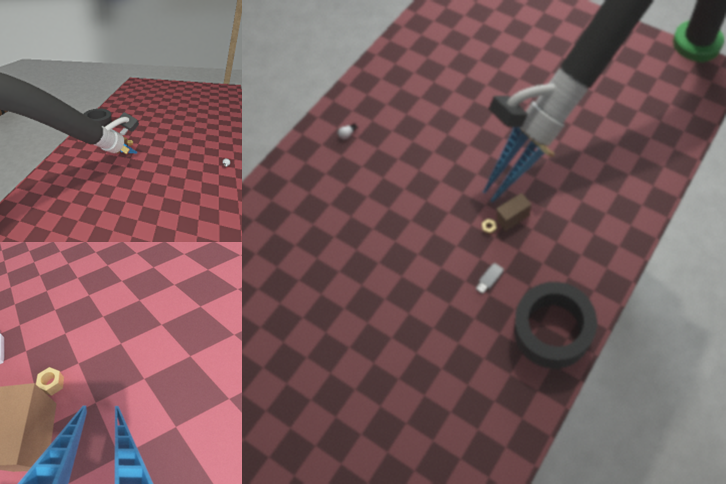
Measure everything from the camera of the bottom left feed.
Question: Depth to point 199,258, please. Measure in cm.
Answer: 23.5 centimeters

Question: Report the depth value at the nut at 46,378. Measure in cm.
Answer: 16.0 centimeters

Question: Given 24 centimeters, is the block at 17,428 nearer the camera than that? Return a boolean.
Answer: true

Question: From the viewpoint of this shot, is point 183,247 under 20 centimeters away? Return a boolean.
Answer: false

